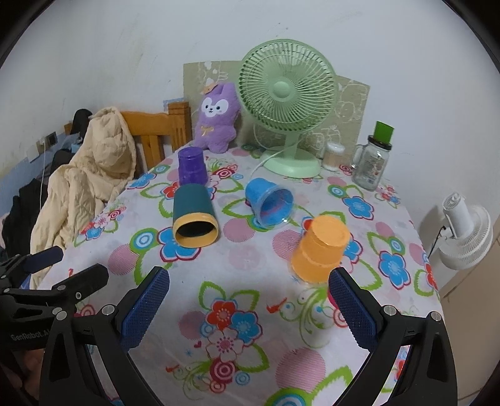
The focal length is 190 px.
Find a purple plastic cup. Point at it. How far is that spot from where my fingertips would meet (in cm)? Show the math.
Where the fingertips would meet: at (250, 267), depth: about 12.9 cm
Purple plastic cup: at (191, 160), depth: about 35.9 cm
Forward = object depth - fingertip depth = 35.9 - 12.9 = 23.0 cm
Right of the fingertips: about -11.3 cm
Down from the fingertips: about -14.3 cm
Distance = sqrt(forward^2 + right^2 + down^2) = sqrt(23.0^2 + (-11.3)^2 + (-14.3)^2) = 29.3 cm
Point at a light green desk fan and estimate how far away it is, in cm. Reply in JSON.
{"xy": [287, 82], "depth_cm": 29.8}
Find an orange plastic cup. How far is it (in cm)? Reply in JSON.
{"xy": [318, 254], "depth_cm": 21.2}
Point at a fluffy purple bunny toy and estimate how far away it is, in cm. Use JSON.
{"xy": [219, 109], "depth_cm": 49.1}
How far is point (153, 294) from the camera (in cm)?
8.6
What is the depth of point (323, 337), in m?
0.186
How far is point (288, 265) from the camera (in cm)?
27.0
